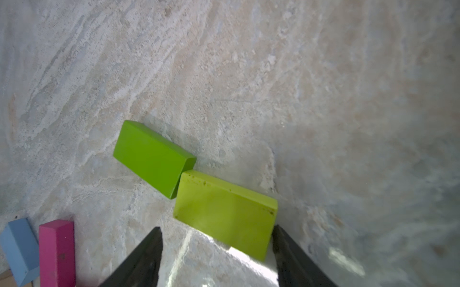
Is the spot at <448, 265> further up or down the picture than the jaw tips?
The spot at <448, 265> is further down in the picture.

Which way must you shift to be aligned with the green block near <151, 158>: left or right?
My answer: left.

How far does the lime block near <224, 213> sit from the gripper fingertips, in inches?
The lime block near <224, 213> is 0.5 in away.

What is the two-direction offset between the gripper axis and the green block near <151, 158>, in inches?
It's 1.9 in to the left and 1.1 in up in the gripper's frame.

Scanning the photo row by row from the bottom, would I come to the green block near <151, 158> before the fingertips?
No.

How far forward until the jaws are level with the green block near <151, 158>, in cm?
The green block near <151, 158>: 3.4 cm.

